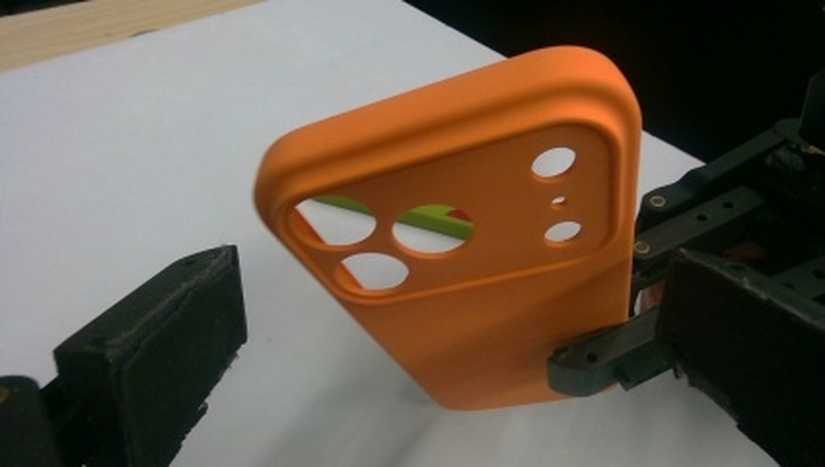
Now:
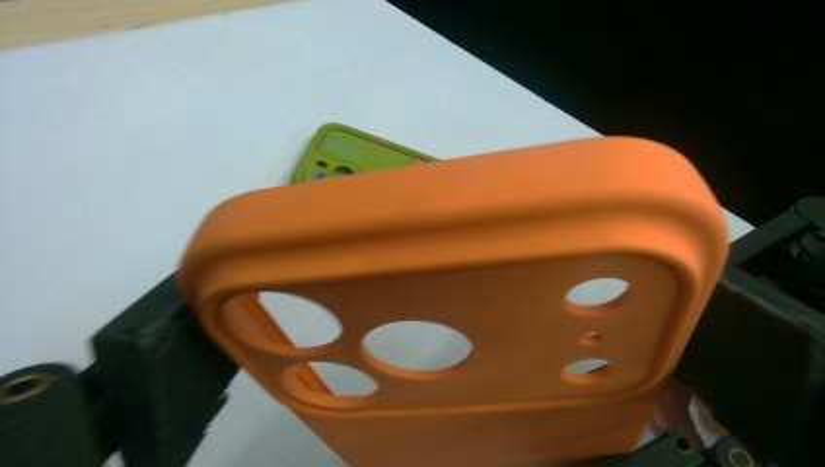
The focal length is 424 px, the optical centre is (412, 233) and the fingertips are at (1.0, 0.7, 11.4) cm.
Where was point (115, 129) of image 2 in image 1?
[130, 137]
